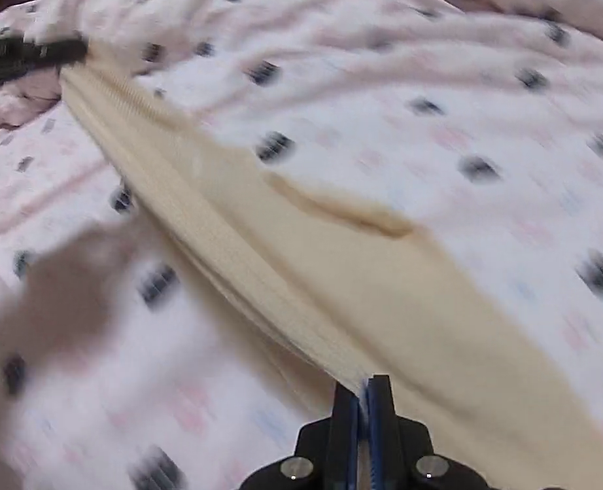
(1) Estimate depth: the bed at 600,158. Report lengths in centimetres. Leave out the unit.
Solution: 27.5
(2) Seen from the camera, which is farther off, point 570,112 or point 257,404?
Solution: point 570,112
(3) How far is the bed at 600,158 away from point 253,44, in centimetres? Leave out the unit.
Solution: 41.7
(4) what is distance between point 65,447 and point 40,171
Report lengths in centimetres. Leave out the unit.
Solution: 39.1
